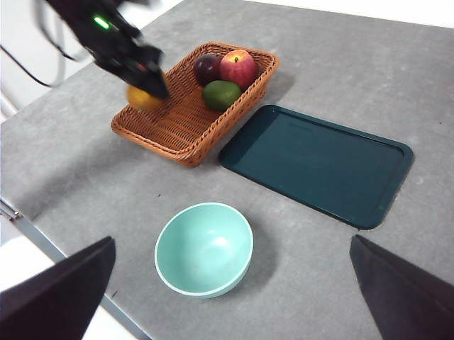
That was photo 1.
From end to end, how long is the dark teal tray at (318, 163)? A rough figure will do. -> The physical length of the dark teal tray at (318, 163) comes to roughly 27 cm.
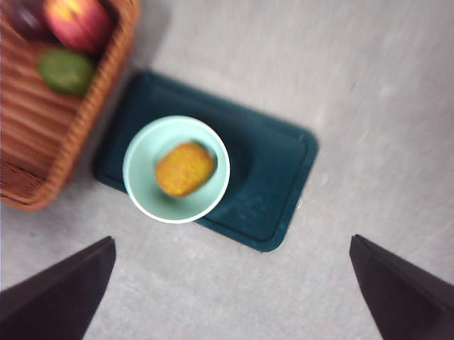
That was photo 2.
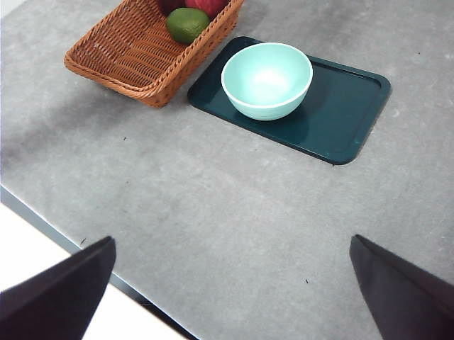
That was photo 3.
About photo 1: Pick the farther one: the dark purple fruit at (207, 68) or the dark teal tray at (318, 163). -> Of the dark purple fruit at (207, 68) and the dark teal tray at (318, 163), the one farther from the camera is the dark purple fruit.
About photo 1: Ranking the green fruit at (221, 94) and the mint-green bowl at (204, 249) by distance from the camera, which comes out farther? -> Ranking the green fruit at (221, 94) and the mint-green bowl at (204, 249) by depth, the farther comes out as the green fruit.
